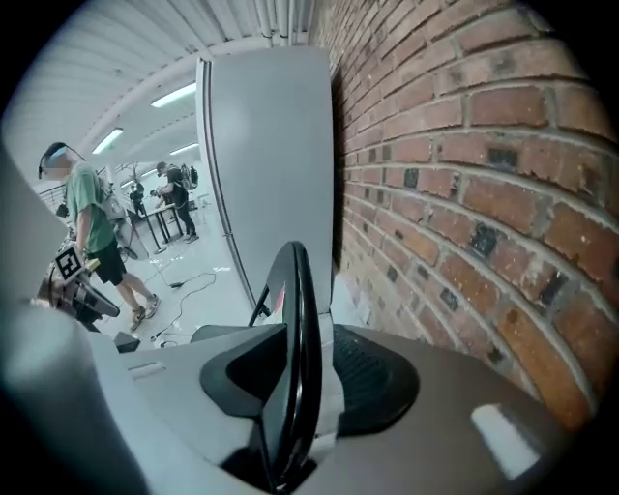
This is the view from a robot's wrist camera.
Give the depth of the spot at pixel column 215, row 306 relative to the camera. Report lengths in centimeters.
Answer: 107.3 cm.
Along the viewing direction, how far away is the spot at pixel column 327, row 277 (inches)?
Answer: 33.4 in.
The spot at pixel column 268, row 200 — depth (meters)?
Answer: 0.599 m.
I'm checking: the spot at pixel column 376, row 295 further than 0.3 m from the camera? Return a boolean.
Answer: True
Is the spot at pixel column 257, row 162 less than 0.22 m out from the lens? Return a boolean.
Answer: False
